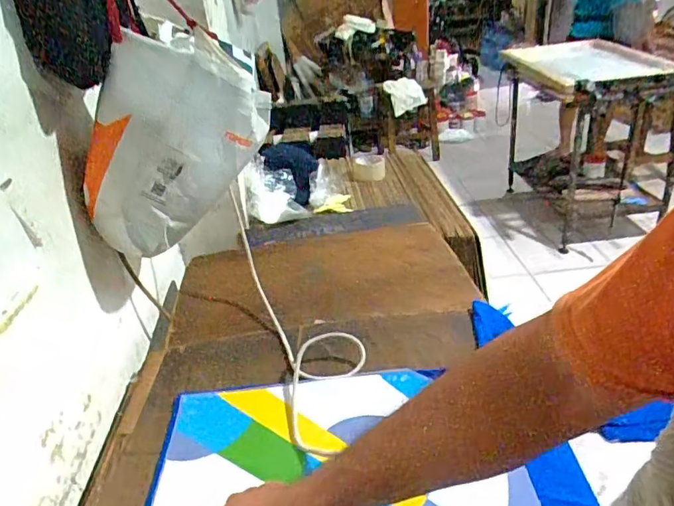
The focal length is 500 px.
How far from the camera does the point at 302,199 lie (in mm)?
1292

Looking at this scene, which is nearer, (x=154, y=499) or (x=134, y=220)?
(x=154, y=499)

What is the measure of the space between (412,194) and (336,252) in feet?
1.22

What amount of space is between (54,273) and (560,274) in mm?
2254

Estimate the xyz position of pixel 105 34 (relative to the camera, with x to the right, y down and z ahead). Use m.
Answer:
(-0.313, -0.295, 0.678)

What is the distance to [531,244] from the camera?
2.57m

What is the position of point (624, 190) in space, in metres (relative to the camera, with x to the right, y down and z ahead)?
(1.411, -0.307, 2.469)

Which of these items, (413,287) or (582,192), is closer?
(413,287)

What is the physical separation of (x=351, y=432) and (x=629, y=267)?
48.6 centimetres

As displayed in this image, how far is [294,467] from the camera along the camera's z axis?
2.143 feet

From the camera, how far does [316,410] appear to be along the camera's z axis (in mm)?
724

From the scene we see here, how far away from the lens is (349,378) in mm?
762

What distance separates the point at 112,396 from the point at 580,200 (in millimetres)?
2426

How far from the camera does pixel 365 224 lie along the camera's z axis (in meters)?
1.27

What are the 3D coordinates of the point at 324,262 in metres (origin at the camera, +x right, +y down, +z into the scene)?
(-0.027, 0.020, 1.056)

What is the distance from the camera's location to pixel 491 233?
8.707 feet

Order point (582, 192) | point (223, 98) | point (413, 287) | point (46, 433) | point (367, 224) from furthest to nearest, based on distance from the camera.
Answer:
point (582, 192)
point (367, 224)
point (413, 287)
point (223, 98)
point (46, 433)

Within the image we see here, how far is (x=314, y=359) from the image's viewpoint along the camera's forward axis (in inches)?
32.52

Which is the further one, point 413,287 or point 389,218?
point 389,218

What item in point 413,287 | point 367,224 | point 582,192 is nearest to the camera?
point 413,287

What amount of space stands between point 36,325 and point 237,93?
41.2cm

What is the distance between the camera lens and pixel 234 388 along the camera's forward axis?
0.77m

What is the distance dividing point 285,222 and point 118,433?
0.61 meters
